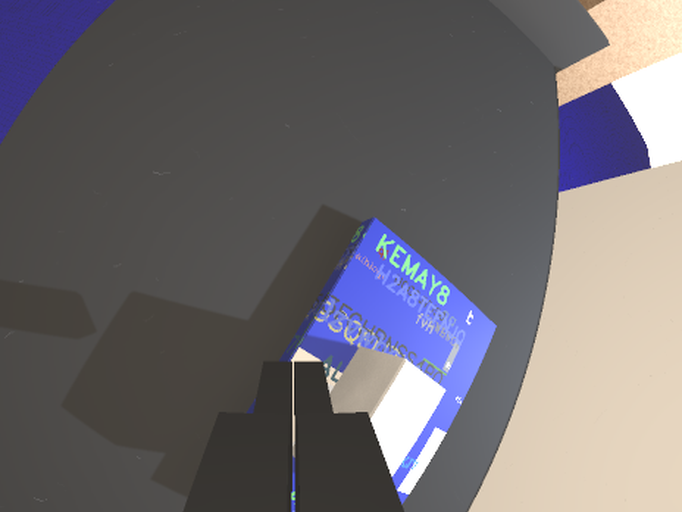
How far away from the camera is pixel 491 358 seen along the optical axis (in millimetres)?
284

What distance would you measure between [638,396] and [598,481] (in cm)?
15.2

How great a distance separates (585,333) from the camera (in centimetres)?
54.2

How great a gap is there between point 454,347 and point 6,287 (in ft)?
1.037

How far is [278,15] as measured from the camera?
9.29 inches

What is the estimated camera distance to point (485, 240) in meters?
0.294

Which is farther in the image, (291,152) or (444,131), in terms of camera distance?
(444,131)

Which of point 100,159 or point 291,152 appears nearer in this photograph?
point 100,159

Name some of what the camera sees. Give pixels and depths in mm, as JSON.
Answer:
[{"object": "block", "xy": [387, 399], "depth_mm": 157}]

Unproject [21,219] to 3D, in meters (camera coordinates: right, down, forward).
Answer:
(-0.197, -0.028, 0.144)

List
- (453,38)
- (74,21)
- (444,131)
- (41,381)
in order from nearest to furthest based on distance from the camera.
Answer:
1. (41,381)
2. (444,131)
3. (453,38)
4. (74,21)

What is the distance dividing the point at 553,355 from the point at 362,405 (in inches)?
24.17

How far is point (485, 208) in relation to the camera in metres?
0.299

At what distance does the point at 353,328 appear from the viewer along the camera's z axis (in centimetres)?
21.0

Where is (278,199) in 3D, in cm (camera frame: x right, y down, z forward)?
(-4.0, -3.7, 21.7)

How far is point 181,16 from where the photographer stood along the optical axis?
20.2 centimetres

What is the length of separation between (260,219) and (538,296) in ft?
0.967

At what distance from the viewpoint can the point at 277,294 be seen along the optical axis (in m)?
0.209
